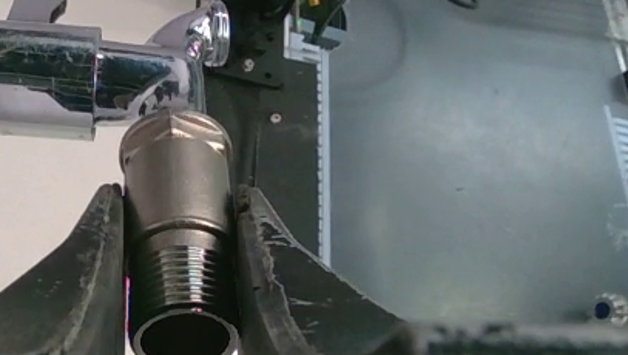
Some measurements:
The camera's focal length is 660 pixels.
Question: 4 cm: is the point at (278, 314) farther than that from the camera? (Y/N)
Answer: Y

Question: So is the point at (198, 277) further from the camera than 6 cm, would you say? (Y/N)
Answer: Y

Question: Tell me how far into the scene the point at (60, 256) sits, measured from the camera. Tell me briefly.
Answer: That's 9.7 cm.

Question: Depth estimate for the joined faucet at (91, 76), please. Tell me briefly.
Answer: Around 15.1 cm.

Question: What is the depth value of the point at (355, 324)? Tell me briefly.
Answer: 7.8 cm or so.

Question: Give me the range from the camera to the point at (344, 178). Tell me briefly.
Answer: Its depth is about 59.0 cm.

Question: Estimate the distance from the camera to the point at (286, 87). Tell me briefly.
Answer: Approximately 59.9 cm.

Question: Along the viewing direction, how far away is the point at (227, 250)? Tell me briefly.
Answer: Looks like 12.8 cm.

